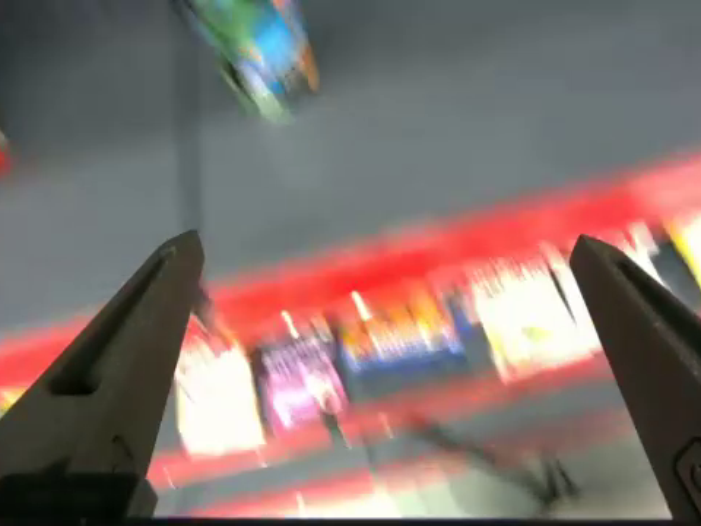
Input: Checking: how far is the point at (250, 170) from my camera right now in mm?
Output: ~328 mm
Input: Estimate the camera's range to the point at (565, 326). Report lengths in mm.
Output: ~625 mm
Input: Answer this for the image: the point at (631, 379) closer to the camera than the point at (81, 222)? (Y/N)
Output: Y
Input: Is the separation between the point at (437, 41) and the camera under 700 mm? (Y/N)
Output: Y
